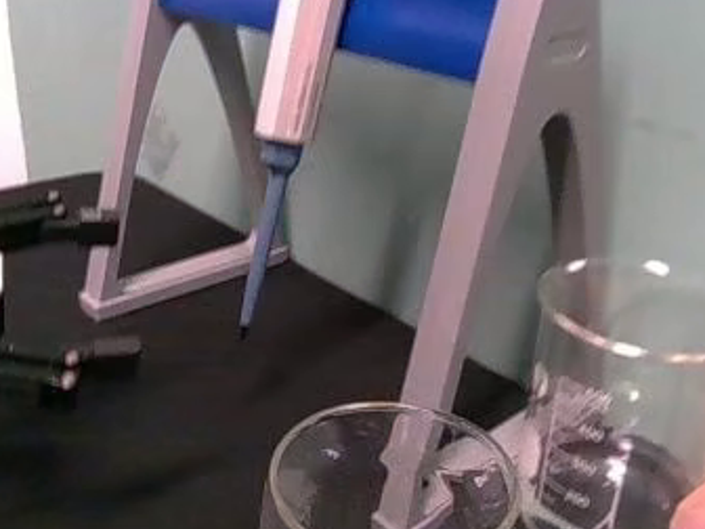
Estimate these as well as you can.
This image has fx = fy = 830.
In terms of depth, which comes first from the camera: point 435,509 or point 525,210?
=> It looks like point 435,509 is nearer.
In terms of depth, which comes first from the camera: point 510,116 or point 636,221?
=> It looks like point 510,116 is nearer.
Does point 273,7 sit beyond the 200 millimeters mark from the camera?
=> yes
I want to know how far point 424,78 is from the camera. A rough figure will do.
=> Looks like 512 millimeters.
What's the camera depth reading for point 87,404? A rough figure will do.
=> Close to 470 millimeters.
